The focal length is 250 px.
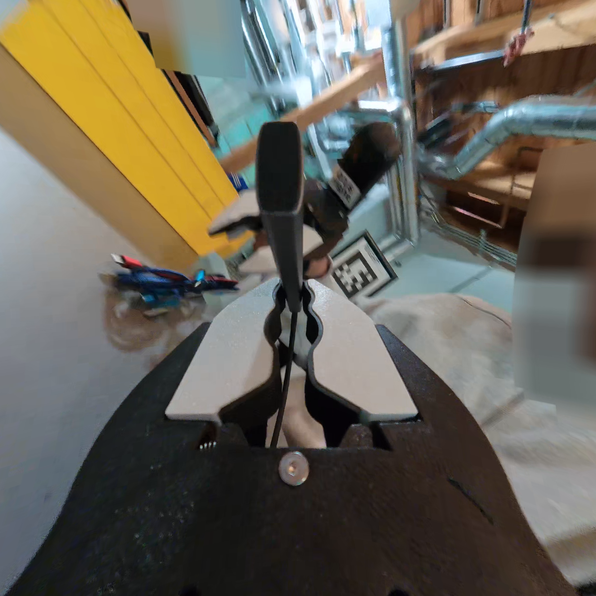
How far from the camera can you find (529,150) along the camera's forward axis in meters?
2.35

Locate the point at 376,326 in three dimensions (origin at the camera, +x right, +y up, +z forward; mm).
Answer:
(29, -11, 92)

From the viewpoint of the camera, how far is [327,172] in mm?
4376

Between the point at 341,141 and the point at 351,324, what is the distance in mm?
4285

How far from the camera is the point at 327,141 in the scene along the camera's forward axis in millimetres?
3864

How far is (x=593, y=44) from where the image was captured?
67.81 inches

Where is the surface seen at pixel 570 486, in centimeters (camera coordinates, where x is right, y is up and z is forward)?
(25.2, -17.4, 23.1)

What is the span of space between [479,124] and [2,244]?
3.78 meters

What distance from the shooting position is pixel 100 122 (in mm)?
260

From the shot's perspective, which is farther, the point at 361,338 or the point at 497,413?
the point at 497,413

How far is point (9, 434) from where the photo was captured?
0.07 metres

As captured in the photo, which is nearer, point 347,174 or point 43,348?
point 43,348

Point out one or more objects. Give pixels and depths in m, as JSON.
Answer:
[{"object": "yellow bin", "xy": [106, 106], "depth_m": 0.253}, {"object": "slim dark grey adapter", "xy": [280, 193], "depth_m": 0.052}]

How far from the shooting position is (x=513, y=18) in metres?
1.89

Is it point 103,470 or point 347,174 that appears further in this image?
point 347,174

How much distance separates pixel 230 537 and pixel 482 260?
368.0 centimetres

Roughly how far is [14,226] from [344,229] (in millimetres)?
240

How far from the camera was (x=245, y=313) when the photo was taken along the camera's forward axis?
0.325 ft
